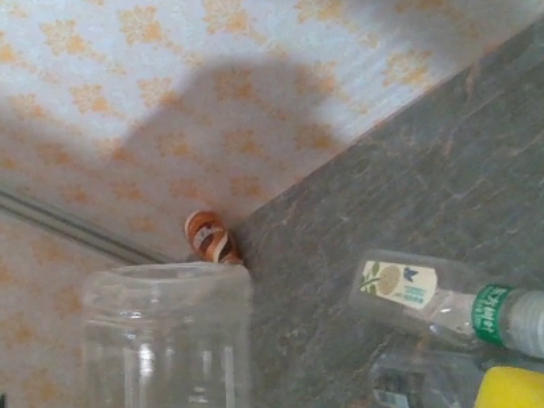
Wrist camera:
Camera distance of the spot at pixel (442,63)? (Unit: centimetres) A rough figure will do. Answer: 55 centimetres
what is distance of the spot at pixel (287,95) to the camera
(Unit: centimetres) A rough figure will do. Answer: 60 centimetres
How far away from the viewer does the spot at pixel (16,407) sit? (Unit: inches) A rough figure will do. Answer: 28 inches
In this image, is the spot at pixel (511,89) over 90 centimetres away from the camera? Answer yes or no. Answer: no
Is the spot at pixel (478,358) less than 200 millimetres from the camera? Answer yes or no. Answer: no
